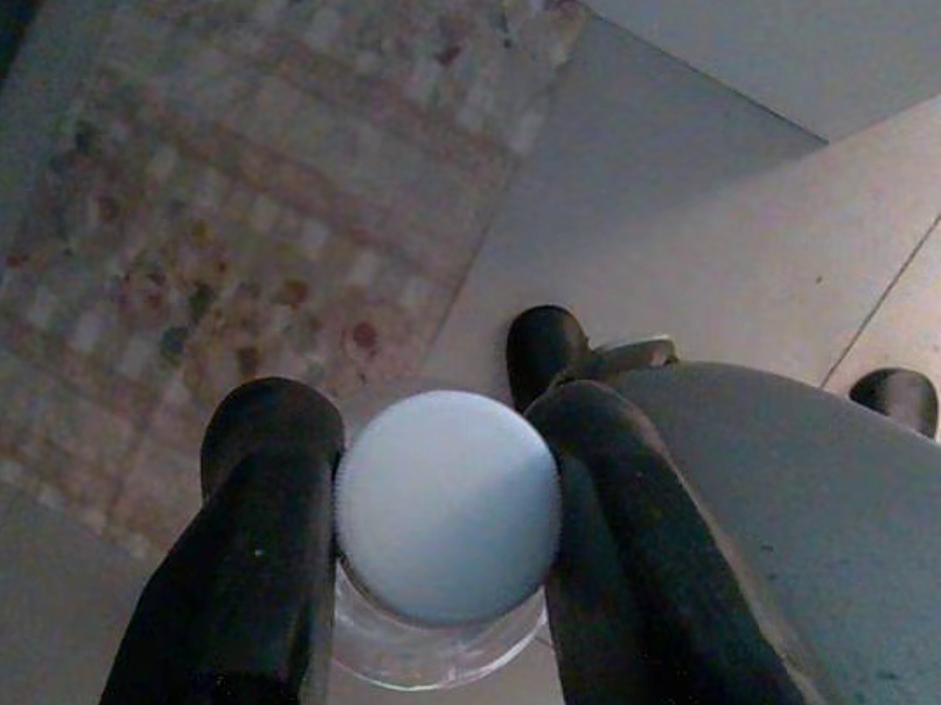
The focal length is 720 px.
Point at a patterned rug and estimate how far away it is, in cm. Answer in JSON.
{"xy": [294, 142], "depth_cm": 62.8}
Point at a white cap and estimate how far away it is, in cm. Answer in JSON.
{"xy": [448, 490], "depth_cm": 8.1}
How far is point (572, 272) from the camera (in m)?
0.613
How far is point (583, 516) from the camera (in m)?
0.075
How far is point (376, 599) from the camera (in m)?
0.079
